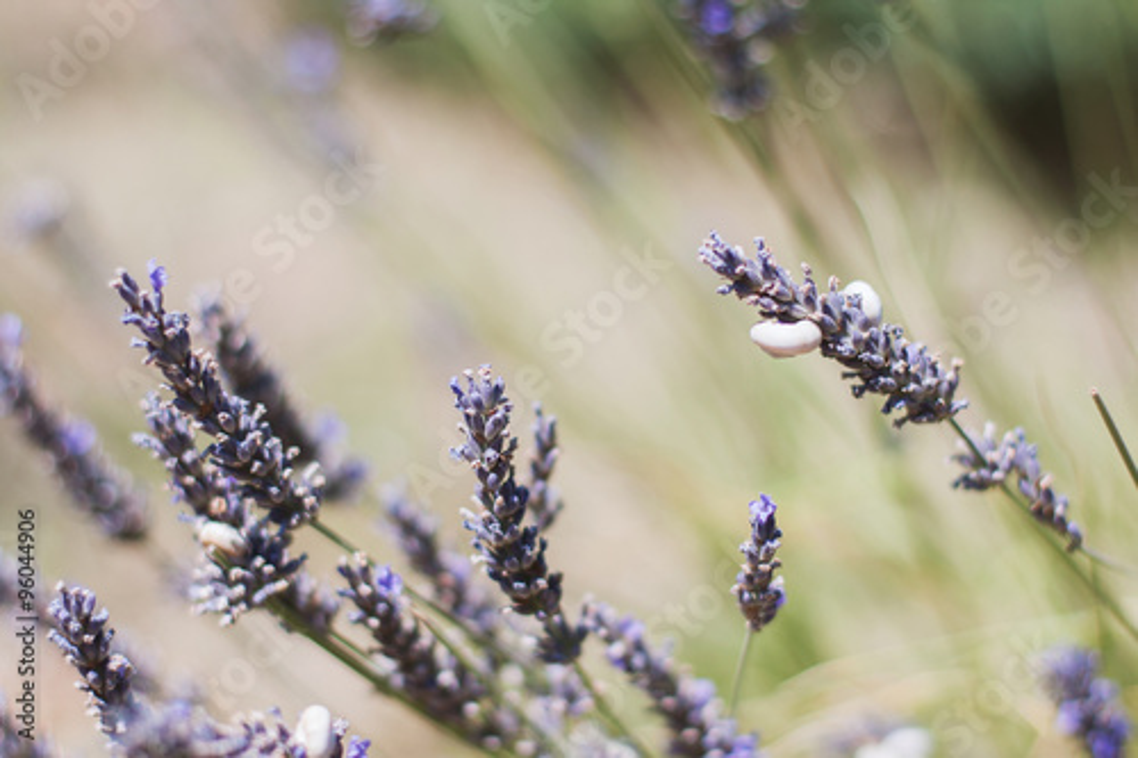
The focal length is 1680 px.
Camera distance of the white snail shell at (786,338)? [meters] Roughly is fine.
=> 0.28 meters.
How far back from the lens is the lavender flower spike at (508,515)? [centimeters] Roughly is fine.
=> 30 centimeters.
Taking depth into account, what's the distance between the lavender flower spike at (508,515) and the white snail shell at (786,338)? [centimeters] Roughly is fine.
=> 6 centimeters.
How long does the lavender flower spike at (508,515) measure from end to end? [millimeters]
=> 53 millimeters.
